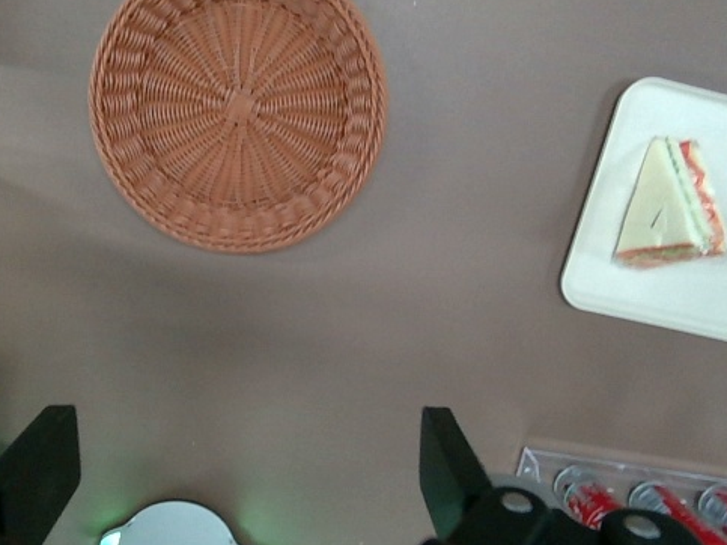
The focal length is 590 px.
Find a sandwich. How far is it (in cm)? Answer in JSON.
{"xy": [673, 225], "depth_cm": 58.2}
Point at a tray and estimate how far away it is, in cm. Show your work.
Pixel: (720, 297)
Edges: (664, 327), (715, 92)
Apparent span = √((715 - 664)² + (327 - 92)²) = 240 px
Physical span ≈ 27.2 cm
Distance = focal length · physical span / apparent span = 590 · 27.2 / 240 = 66.9 cm
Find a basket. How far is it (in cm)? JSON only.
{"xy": [238, 86], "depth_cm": 61.2}
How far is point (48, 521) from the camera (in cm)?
13.2
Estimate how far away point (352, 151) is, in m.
0.605
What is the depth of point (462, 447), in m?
0.125
